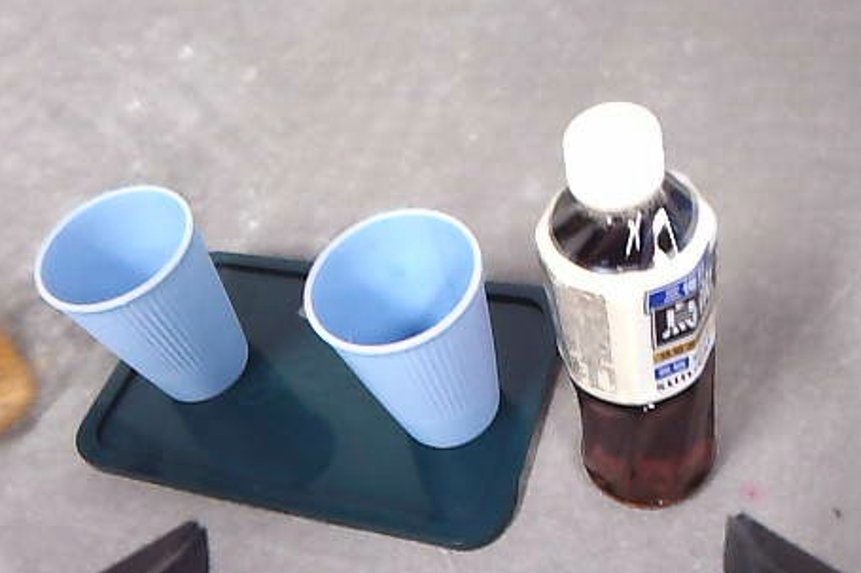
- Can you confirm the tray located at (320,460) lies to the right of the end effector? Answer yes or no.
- No.
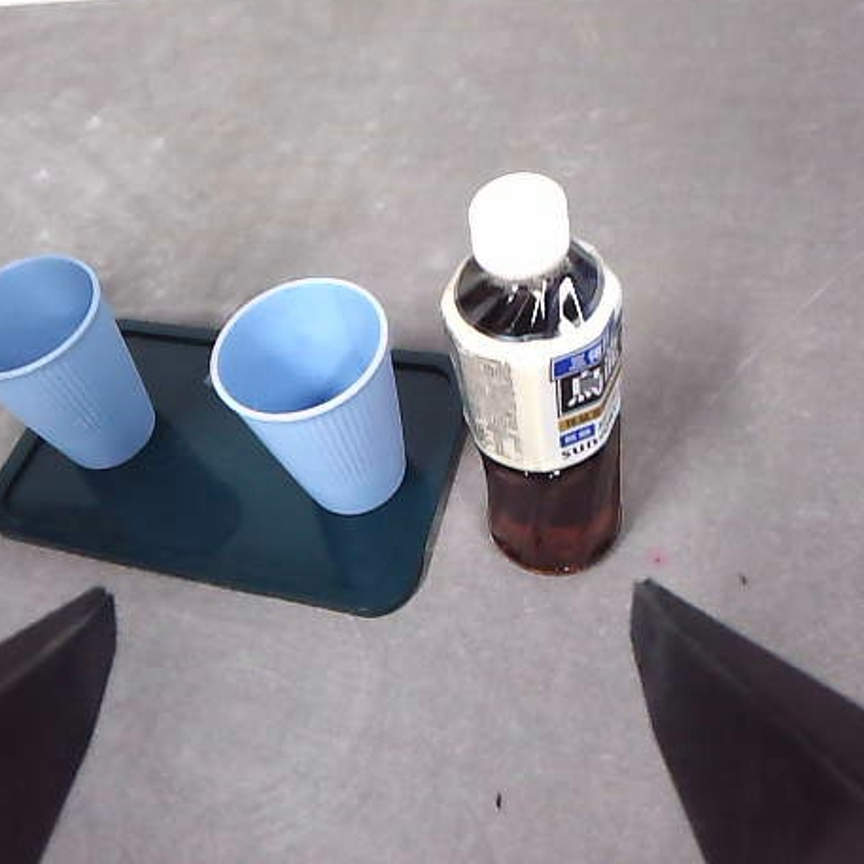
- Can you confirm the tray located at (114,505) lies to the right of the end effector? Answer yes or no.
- No.
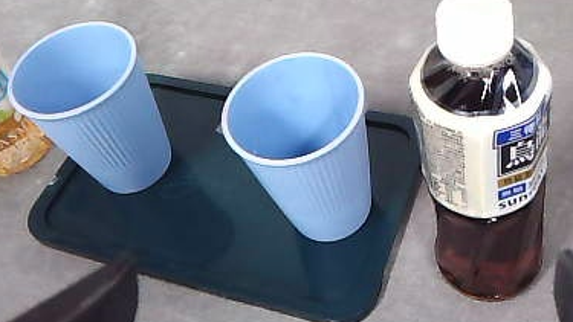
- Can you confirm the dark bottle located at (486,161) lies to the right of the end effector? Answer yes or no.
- Yes.
